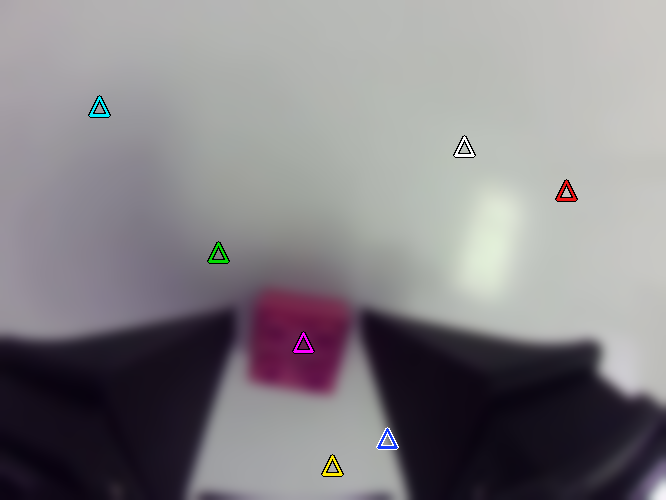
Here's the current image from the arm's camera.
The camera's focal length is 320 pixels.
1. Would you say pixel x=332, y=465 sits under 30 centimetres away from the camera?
Yes
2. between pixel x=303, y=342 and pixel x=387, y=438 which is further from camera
Pixel x=387, y=438
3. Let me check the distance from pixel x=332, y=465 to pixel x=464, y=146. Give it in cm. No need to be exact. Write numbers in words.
Sixteen centimetres
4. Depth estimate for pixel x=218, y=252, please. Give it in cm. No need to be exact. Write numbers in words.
Eleven centimetres
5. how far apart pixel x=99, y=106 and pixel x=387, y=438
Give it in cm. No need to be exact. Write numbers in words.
Twenty-one centimetres
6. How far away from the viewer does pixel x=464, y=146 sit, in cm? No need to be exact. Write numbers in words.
Eleven centimetres
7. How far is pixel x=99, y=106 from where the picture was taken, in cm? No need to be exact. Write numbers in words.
Ten centimetres
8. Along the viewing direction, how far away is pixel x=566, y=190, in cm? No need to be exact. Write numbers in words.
Twelve centimetres
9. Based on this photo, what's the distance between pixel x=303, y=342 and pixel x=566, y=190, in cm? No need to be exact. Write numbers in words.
Thirteen centimetres
